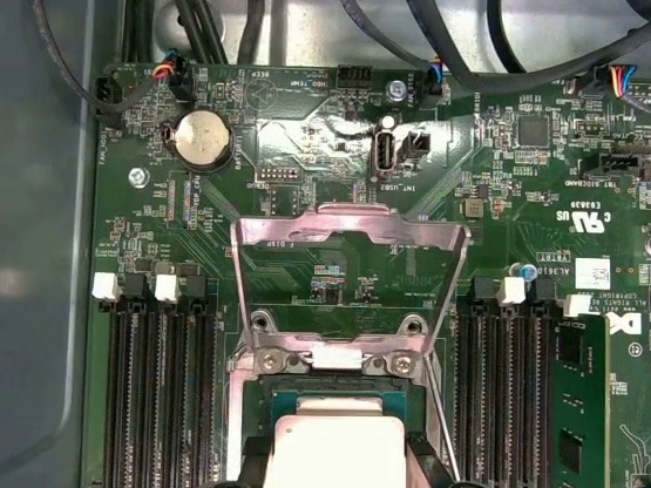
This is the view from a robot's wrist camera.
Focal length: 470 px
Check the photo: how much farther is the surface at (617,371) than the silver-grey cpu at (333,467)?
0.024 metres

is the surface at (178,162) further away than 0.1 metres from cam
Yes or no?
yes

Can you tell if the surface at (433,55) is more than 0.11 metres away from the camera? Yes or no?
yes

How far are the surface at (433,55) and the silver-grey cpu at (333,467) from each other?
0.161 metres

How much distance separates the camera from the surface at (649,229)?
0.176 metres

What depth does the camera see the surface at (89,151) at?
0.168 metres

